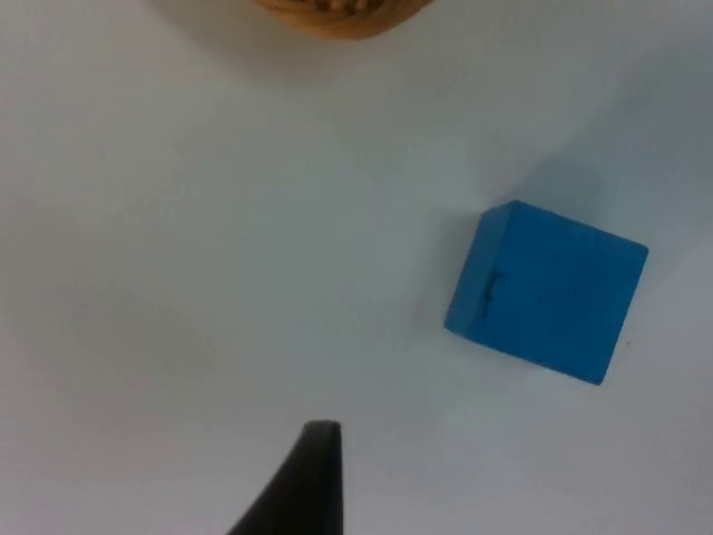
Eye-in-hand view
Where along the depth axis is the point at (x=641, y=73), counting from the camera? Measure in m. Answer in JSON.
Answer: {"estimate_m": 0.279}
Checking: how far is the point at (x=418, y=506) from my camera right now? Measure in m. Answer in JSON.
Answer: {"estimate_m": 0.277}
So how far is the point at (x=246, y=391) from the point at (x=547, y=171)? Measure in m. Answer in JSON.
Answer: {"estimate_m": 0.151}
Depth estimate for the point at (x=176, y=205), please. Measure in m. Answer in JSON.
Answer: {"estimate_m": 0.275}
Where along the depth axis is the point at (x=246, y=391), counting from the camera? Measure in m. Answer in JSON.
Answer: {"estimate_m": 0.276}
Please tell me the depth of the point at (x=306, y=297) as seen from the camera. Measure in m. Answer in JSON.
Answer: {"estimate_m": 0.276}
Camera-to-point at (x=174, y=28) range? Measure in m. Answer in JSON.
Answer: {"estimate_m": 0.276}
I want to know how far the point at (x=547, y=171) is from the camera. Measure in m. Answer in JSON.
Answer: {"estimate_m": 0.278}
